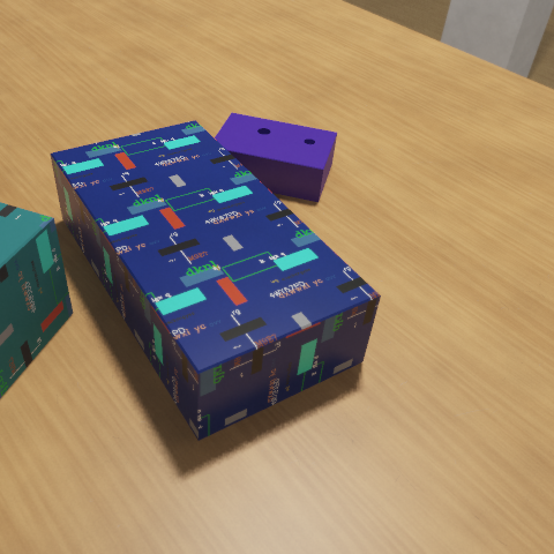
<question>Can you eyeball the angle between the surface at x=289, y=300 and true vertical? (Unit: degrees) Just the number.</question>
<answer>90</answer>
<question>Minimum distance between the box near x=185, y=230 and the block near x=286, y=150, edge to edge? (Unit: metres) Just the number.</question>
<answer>0.009</answer>
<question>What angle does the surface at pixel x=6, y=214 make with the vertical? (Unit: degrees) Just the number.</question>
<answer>90</answer>
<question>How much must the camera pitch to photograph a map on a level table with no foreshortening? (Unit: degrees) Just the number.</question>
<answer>48</answer>
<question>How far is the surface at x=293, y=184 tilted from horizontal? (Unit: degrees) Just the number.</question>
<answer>90</answer>
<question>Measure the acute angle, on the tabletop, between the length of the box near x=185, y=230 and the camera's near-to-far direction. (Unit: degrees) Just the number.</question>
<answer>37</answer>
